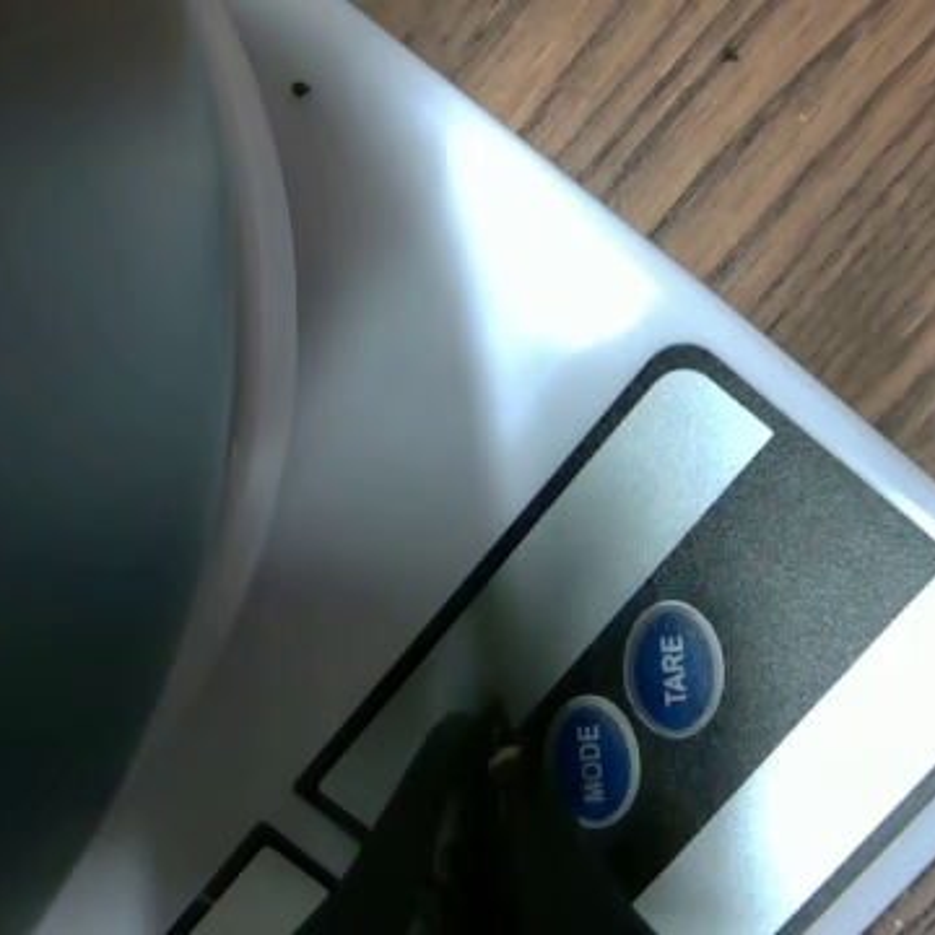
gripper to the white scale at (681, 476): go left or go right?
Right
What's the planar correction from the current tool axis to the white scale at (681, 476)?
0.9 inches to the right, then 1.2 inches up
